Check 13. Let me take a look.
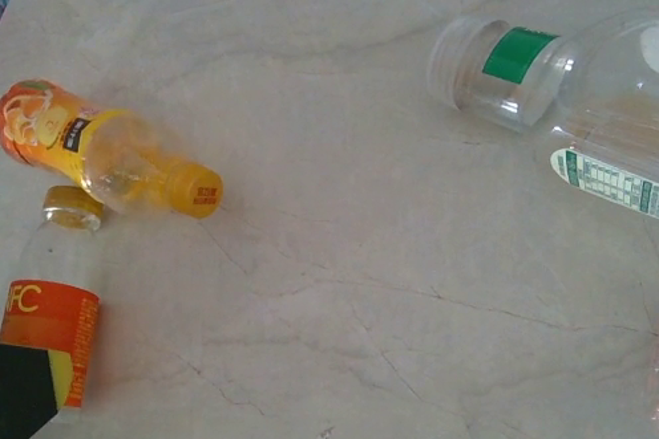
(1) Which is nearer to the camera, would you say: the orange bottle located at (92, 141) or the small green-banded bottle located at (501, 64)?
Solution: the small green-banded bottle
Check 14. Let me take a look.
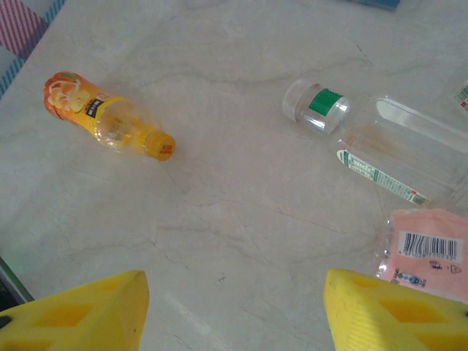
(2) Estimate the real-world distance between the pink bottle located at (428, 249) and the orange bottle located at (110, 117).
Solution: around 31.9 centimeters
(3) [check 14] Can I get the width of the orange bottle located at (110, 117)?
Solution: around 5.8 centimeters
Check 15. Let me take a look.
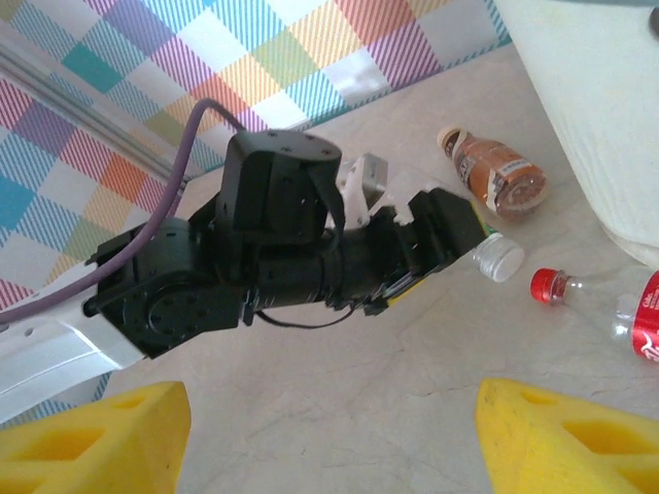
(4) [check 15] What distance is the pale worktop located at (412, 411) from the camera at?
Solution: around 39.2 centimeters
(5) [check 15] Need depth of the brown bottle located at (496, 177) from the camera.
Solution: around 38.6 centimeters
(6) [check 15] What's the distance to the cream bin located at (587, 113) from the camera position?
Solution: around 19.9 centimeters
